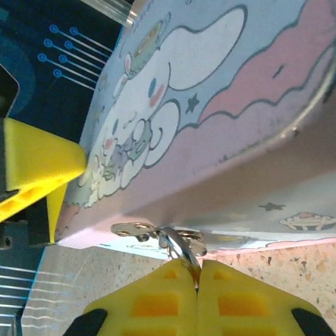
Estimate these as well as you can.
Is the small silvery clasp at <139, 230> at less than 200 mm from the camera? Yes.
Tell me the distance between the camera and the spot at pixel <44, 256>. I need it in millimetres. 589 mm.
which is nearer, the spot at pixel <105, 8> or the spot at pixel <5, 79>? The spot at pixel <5, 79>.
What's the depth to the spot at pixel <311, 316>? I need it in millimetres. 58 mm.
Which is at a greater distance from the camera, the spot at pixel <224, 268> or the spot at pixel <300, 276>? The spot at pixel <300, 276>.
